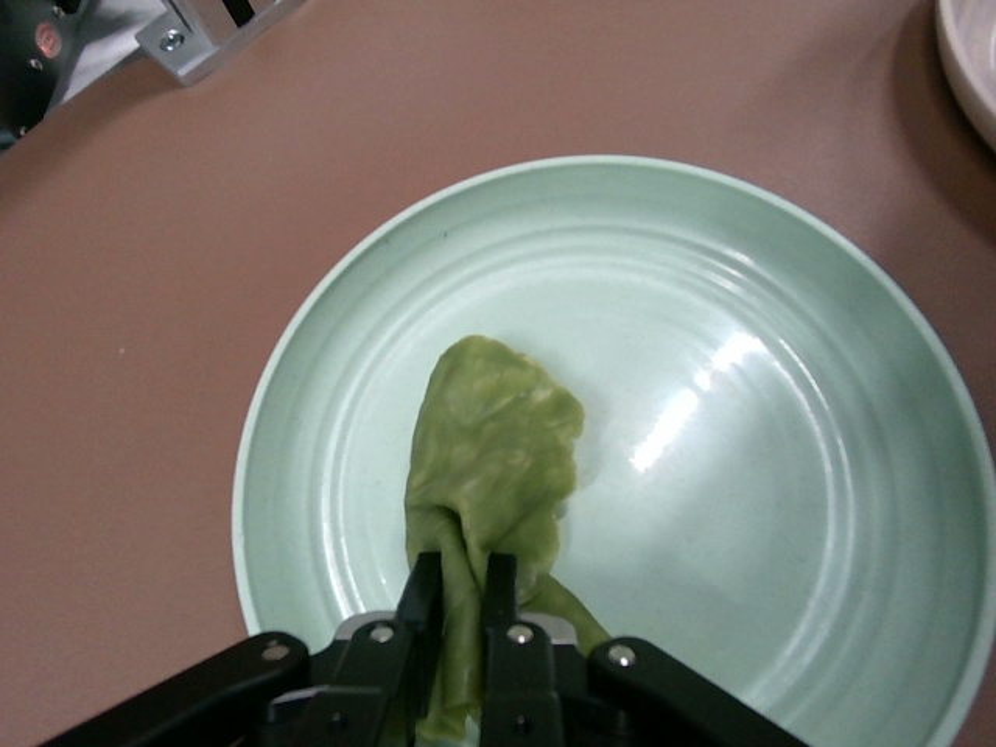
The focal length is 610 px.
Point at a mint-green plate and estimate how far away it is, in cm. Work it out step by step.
Pixel: (780, 517)
Endpoints: (601, 619), (688, 167)
Size in pixels = √((688 - 601)² + (619 - 167)²) = 460 px
Actual size ≈ 13.8 cm
Depth = focal length · actual size / size in pixels = 610 · 13.8 / 460 = 18.3 cm
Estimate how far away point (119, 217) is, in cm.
24.6
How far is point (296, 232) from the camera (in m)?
0.232
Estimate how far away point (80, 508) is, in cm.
20.2
